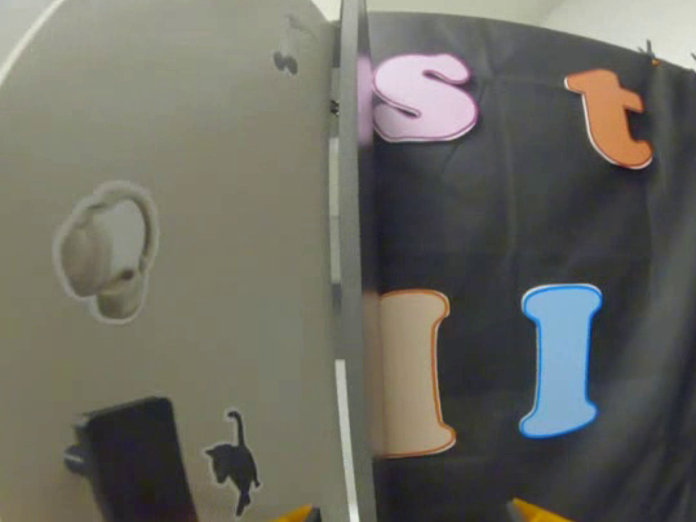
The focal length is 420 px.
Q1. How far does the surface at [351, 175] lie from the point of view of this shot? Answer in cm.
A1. 31.1 cm

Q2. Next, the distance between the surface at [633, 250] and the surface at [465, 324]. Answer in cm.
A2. 36.5 cm

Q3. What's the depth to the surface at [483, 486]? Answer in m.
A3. 0.598 m

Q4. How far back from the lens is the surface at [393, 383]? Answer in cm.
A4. 63.1 cm

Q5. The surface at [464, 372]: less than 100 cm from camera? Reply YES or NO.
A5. YES

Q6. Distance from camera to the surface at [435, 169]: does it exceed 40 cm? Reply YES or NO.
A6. YES

